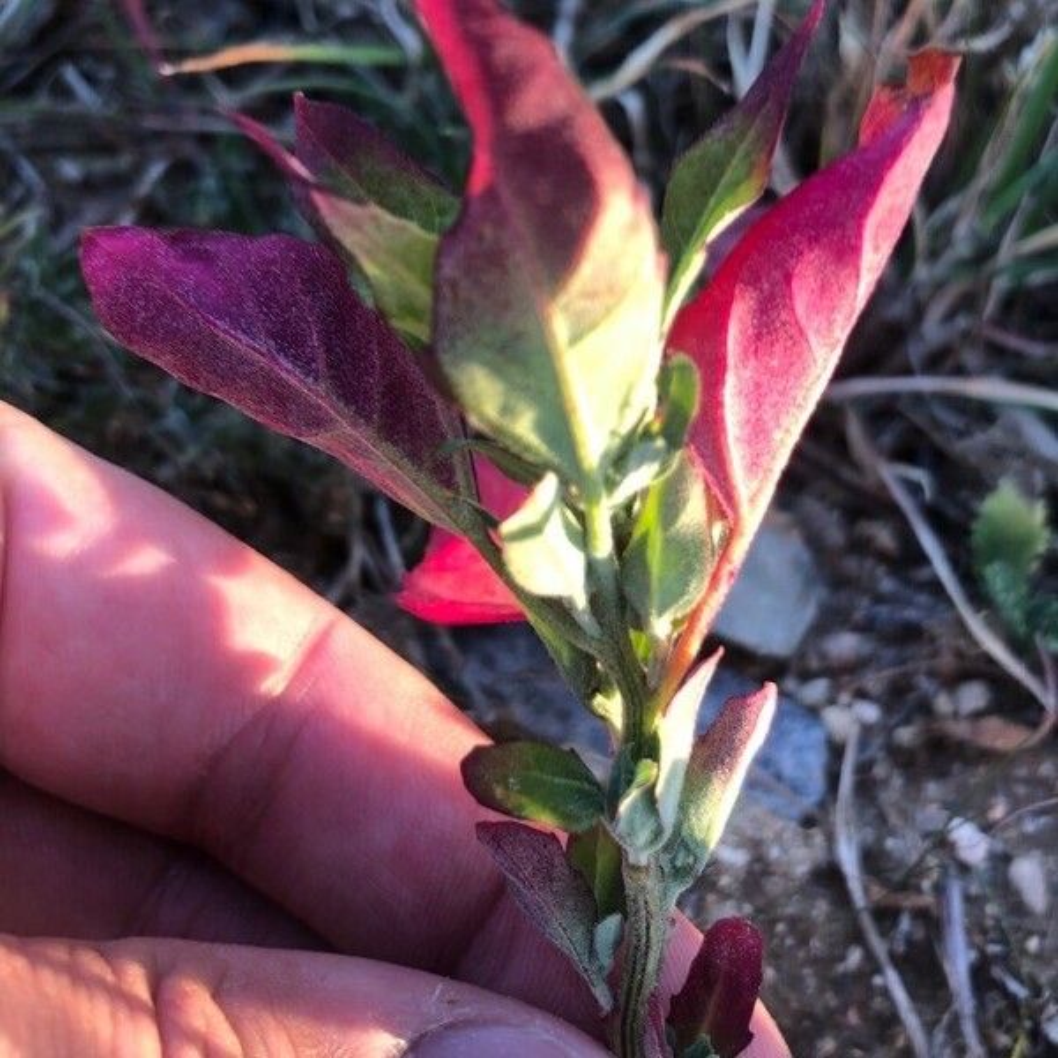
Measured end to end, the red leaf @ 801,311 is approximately 0.05 meters.
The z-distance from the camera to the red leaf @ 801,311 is 0.17 meters.
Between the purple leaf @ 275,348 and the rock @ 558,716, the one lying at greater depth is the rock.
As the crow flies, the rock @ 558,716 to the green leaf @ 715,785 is 0.12 meters.
